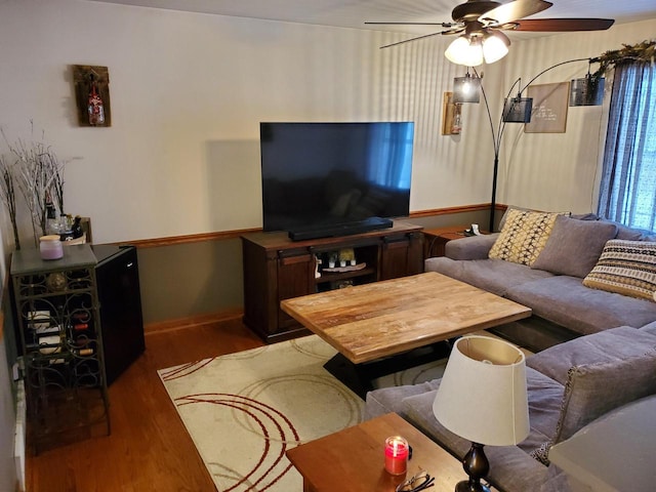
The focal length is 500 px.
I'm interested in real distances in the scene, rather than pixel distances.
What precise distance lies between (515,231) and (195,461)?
3.08 metres

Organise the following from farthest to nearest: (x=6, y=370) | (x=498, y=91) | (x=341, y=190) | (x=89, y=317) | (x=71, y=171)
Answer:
(x=498, y=91)
(x=341, y=190)
(x=71, y=171)
(x=89, y=317)
(x=6, y=370)

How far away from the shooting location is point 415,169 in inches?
190

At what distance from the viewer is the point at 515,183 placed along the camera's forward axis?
5.12 metres

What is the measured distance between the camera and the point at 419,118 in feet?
15.5

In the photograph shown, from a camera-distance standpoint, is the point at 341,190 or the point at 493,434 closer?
the point at 493,434

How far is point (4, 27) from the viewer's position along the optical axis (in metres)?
2.98

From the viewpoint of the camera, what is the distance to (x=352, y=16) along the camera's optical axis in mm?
3652

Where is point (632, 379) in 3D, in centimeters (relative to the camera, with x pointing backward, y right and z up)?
(-148, 90, -40)

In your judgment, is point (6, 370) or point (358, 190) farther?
point (358, 190)

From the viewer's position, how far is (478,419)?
117 centimetres

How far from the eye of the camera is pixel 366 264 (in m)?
4.21

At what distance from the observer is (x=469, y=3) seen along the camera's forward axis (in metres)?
2.35

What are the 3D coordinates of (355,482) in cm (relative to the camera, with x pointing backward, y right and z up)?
(-142, 8, -68)

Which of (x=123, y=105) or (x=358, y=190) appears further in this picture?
(x=358, y=190)

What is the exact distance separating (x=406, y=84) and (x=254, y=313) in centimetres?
247

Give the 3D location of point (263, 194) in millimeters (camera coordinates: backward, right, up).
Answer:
(-3654, -470, 380)

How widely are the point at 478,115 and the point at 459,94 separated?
988mm

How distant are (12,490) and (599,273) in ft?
11.7

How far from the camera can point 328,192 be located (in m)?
3.93

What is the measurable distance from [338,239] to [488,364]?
2.75 metres

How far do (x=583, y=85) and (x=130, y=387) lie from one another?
3.96 m

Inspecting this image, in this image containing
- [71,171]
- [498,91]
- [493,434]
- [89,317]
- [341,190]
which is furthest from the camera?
[498,91]
